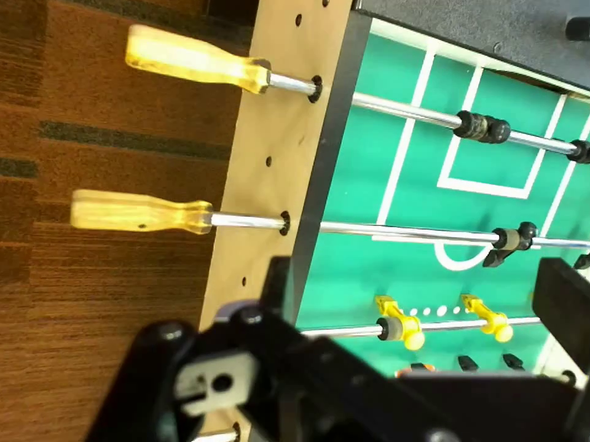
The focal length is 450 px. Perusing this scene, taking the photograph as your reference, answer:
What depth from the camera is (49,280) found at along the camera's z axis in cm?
133.6

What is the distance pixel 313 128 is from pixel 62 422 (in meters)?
1.54

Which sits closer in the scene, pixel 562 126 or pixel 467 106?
pixel 467 106

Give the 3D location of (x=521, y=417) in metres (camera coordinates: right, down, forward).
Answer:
(0.042, 0.037, 0.082)

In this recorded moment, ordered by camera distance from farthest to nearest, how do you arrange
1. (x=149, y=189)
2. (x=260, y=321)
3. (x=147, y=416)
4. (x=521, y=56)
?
(x=149, y=189), (x=521, y=56), (x=260, y=321), (x=147, y=416)

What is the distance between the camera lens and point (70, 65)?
114.0 cm

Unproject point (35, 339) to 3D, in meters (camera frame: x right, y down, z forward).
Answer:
(-0.766, 0.351, 1.396)

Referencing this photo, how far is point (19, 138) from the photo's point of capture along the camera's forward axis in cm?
116.7

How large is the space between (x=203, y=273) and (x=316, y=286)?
35.67 inches

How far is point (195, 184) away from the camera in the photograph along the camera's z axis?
1363mm

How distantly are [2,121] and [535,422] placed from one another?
132.6 cm

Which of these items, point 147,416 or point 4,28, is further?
point 4,28

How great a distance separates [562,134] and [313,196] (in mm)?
524

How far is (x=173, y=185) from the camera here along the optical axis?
1343 millimetres

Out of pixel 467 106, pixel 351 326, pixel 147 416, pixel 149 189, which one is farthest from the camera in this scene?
pixel 149 189

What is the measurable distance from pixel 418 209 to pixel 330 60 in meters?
0.32

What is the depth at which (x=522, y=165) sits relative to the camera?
2.394ft

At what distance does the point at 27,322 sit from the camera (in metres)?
1.37

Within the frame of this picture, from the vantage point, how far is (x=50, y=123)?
1.17 metres

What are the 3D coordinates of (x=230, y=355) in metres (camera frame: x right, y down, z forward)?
(-0.016, 0.033, 0.113)

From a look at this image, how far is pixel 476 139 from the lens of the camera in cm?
56.1

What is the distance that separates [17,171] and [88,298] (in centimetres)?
41.9
